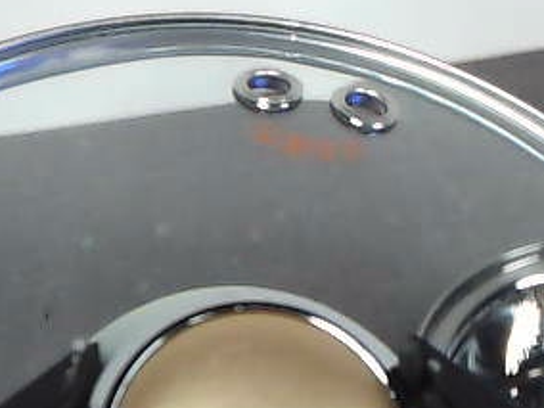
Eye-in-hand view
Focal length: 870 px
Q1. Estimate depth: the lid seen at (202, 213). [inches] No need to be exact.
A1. 30 inches

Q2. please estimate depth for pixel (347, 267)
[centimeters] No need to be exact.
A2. 68 centimeters

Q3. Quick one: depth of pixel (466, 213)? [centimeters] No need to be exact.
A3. 72 centimeters

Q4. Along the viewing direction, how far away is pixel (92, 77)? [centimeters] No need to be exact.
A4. 87 centimeters

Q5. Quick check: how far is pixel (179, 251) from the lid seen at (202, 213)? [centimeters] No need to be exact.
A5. 5 centimeters

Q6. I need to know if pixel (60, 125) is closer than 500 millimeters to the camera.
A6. No

